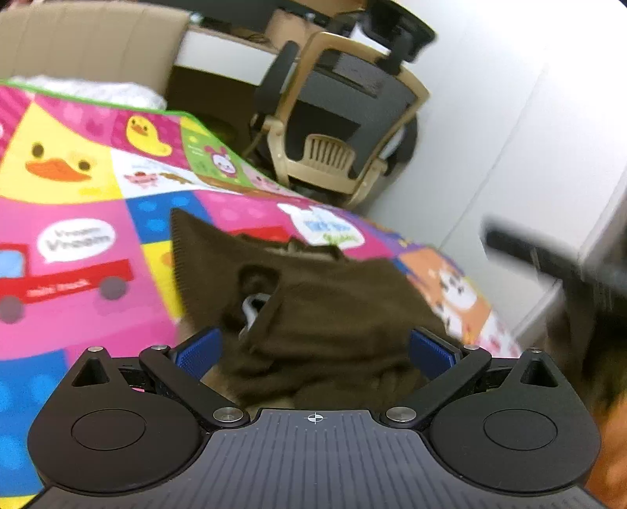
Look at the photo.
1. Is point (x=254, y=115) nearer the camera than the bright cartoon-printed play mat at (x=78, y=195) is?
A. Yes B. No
B. No
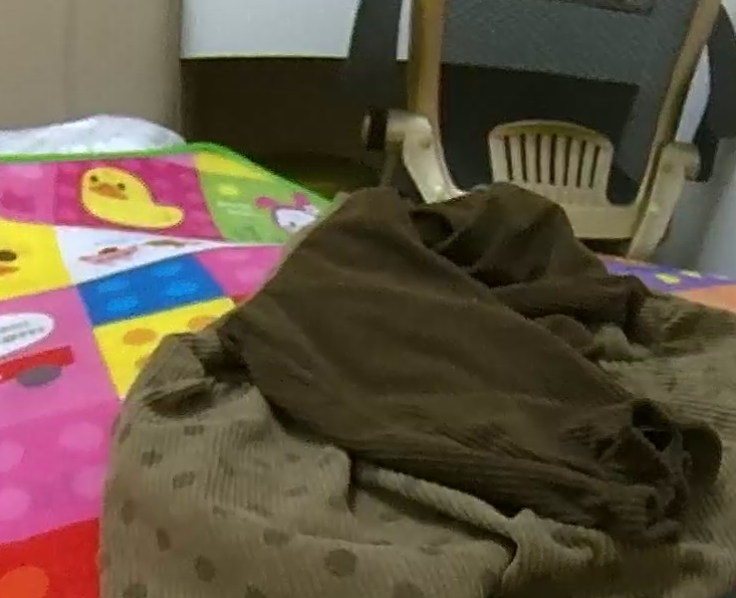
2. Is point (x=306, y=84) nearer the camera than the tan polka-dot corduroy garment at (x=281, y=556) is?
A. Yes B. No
B. No
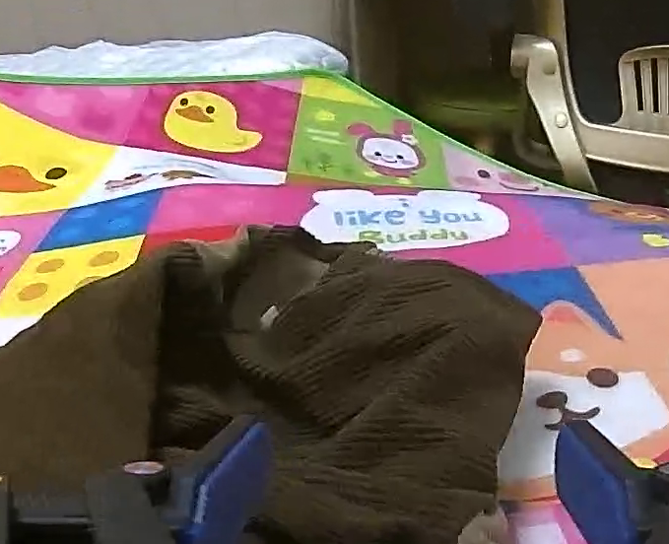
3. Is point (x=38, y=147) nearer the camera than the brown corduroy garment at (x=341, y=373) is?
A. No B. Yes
A. No
